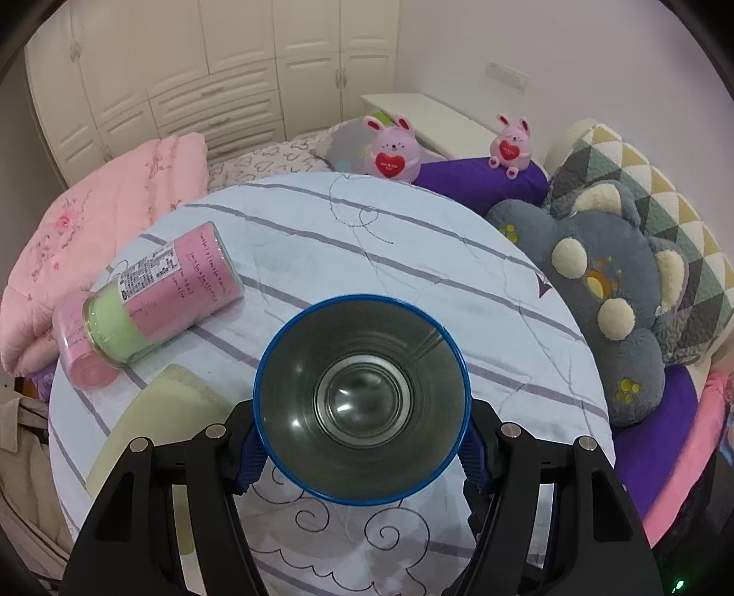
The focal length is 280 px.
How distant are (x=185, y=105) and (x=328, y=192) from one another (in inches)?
64.59

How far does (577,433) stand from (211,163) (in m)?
1.960

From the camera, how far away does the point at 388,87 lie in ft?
5.045

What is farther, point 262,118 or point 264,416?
point 262,118

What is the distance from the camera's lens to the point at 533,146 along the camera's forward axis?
855 mm

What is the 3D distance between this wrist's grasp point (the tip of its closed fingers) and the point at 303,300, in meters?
0.109

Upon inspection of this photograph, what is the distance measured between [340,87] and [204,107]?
866 millimetres

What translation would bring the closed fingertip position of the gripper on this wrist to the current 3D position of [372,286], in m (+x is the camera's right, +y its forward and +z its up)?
(0.010, 0.100, 0.047)

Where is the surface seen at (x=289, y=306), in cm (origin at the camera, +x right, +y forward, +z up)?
(-5.7, 22.0, -0.4)

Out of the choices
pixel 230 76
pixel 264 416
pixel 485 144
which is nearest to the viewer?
pixel 264 416

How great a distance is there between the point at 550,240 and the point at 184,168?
3.926 ft

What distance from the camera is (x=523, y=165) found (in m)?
0.594

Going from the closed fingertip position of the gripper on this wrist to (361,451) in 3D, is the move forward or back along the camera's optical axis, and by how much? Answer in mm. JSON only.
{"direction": "back", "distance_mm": 41}

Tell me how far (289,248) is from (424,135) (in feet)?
3.138

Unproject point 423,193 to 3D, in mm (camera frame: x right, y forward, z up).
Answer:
(72, 304, 124)

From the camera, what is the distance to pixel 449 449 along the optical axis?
3.04 inches

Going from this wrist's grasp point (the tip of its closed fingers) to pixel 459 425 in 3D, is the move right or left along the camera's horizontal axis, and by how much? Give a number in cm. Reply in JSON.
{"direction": "right", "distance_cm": 3.1}

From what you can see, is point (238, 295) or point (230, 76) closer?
point (238, 295)

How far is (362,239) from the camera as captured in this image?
260 millimetres

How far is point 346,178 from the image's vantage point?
0.320 metres

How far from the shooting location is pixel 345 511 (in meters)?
0.138

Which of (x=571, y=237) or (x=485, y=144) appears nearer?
(x=571, y=237)

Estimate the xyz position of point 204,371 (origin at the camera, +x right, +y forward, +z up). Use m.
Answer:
(-0.118, 0.187, -0.053)

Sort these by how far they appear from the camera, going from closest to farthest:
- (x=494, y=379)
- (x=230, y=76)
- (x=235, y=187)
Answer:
1. (x=494, y=379)
2. (x=235, y=187)
3. (x=230, y=76)

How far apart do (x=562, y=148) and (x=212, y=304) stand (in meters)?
0.923

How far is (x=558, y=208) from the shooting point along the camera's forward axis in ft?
1.934

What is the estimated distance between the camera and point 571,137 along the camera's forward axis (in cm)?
54.6
